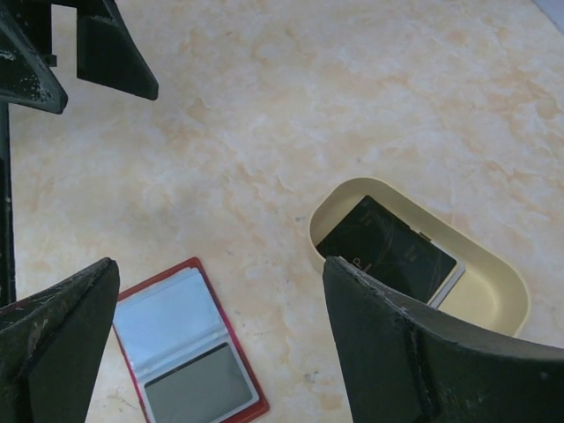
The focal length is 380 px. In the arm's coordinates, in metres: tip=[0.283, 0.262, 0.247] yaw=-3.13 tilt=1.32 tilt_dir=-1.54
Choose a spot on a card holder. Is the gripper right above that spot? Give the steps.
Card holder: pixel (196, 382)
Where the gripper would land: (242, 343)
Offset right in the picture ~ -0.041 m
Offset up in the picture ~ -0.036 m
Picture right, in the arm's axes = (cos(yaw), sin(yaw)) = (cos(-3.13), sin(-3.13)) = (-1.000, -0.012)
Picture up, in the arm's axes = (-sin(yaw), cos(yaw)) = (0.012, -1.000)
Move = offset right * picture right + offset up * picture up = -0.041 * (-1.000, -0.012) + (-0.036) * (0.012, -1.000) = (0.041, 0.036) m
Target = tip + move = (0.283, 0.262) + (0.041, 0.036) = (0.324, 0.298) m
Distance to move = sqrt(0.041**2 + 0.036**2) = 0.055 m
Lined up (within 0.02 m)? 0.055 >= 0.02, so no
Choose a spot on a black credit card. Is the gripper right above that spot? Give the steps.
Black credit card: pixel (372, 238)
Where the gripper would land: (242, 343)
Offset right in the picture ~ 0.128 m
Offset up in the picture ~ 0.094 m
Picture right, in the arm's axes = (cos(yaw), sin(yaw)) = (cos(-3.13), sin(-3.13)) = (-1.000, -0.012)
Picture up, in the arm's axes = (-sin(yaw), cos(yaw)) = (0.012, -1.000)
Move = offset right * picture right + offset up * picture up = 0.128 * (-1.000, -0.012) + 0.094 * (0.012, -1.000) = (-0.127, -0.096) m
Target = tip + move = (0.283, 0.262) + (-0.127, -0.096) = (0.156, 0.166) m
Distance to move = sqrt((-0.127)**2 + (-0.096)**2) = 0.159 m
Lined up (within 0.02 m)? 0.159 >= 0.02, so no
